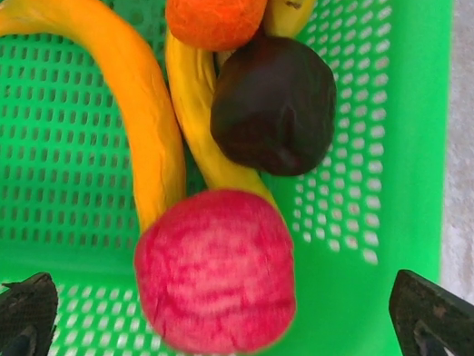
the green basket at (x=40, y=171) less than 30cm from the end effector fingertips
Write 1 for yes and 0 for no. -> 1
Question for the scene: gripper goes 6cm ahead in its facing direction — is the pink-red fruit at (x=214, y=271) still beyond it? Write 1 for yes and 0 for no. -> 0
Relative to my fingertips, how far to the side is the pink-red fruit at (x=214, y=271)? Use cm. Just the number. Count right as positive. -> -0.3
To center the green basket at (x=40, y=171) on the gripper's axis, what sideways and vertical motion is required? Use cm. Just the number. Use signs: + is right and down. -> (-10.5, 2.2)
